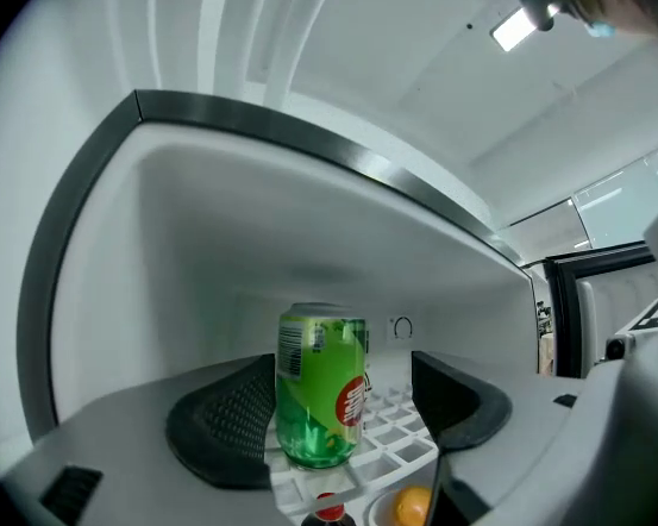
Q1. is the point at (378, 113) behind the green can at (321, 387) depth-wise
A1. yes

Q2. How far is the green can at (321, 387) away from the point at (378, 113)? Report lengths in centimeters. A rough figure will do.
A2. 206 centimeters

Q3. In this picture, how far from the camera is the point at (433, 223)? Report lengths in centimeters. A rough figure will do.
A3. 8 centimeters

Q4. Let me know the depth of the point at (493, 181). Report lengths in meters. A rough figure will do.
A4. 1.78 meters

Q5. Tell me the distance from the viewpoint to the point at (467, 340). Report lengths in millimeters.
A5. 230 millimeters

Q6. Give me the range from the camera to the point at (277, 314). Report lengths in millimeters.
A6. 233 millimeters

